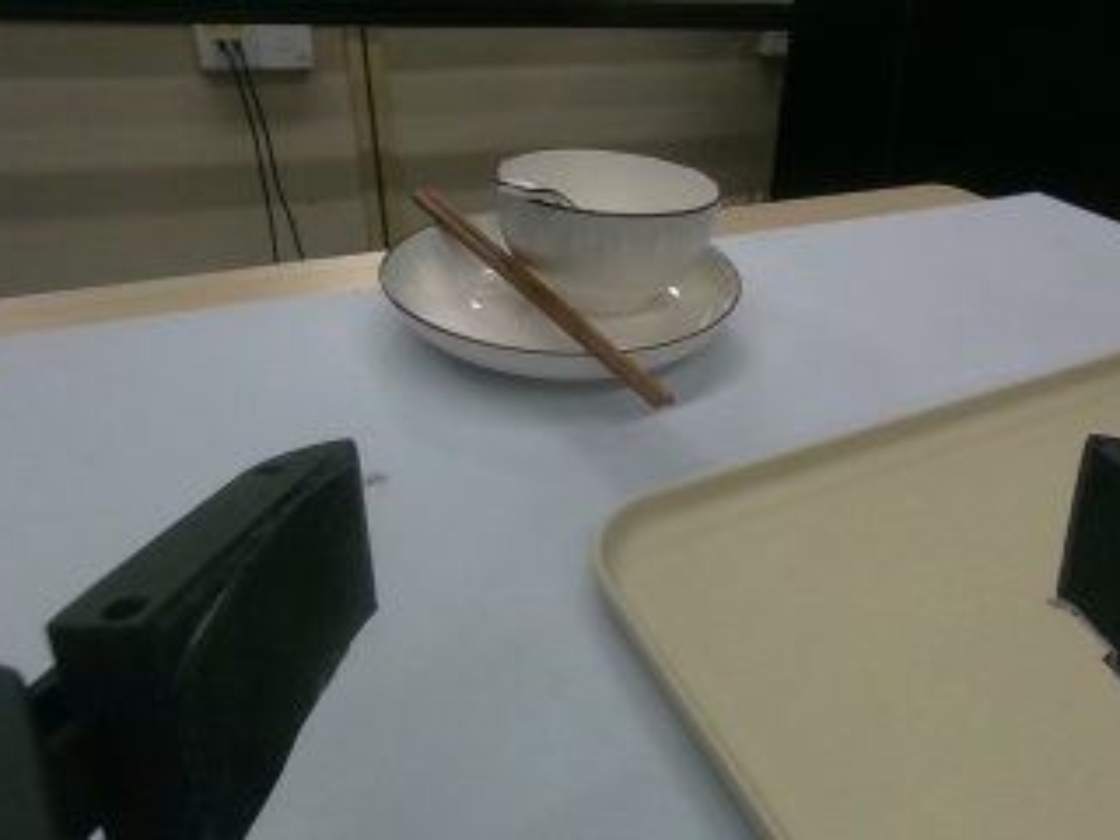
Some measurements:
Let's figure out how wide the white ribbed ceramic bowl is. 10.1 centimeters.
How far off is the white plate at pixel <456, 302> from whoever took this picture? 40.0 centimeters.
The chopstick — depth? 38.2 centimeters.
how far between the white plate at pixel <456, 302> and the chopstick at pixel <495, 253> 3.7 centimeters.
